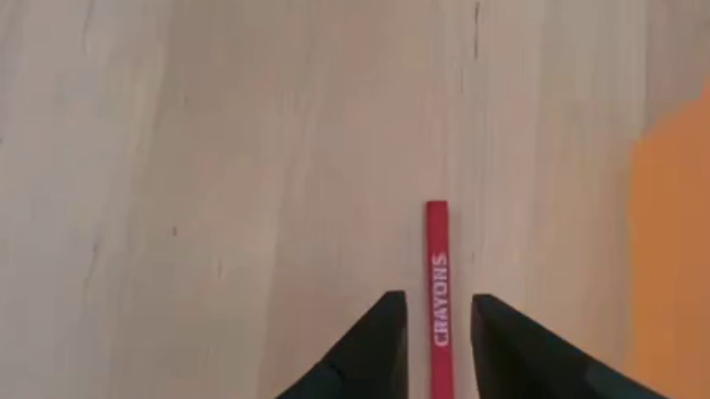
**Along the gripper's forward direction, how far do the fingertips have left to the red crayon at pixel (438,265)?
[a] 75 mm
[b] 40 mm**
a

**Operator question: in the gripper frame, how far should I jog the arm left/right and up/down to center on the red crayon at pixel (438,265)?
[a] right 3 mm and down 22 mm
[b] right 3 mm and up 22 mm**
a

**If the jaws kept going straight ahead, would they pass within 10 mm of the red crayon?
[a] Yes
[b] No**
b

